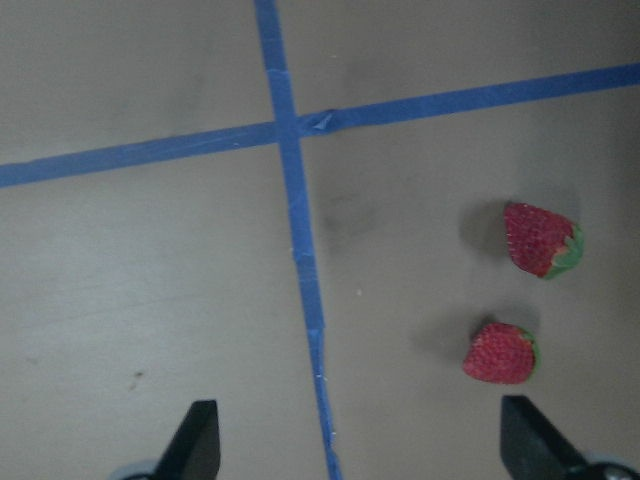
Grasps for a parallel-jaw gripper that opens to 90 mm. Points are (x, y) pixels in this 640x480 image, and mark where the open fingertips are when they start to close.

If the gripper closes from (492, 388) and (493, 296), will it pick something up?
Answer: Yes

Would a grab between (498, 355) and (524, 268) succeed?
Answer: No

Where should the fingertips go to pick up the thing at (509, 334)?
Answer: [[481, 384], [494, 299]]

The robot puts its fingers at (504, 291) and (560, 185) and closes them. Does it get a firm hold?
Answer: Yes

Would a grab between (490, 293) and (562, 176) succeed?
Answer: Yes

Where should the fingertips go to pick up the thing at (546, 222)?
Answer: [[504, 285], [553, 188]]

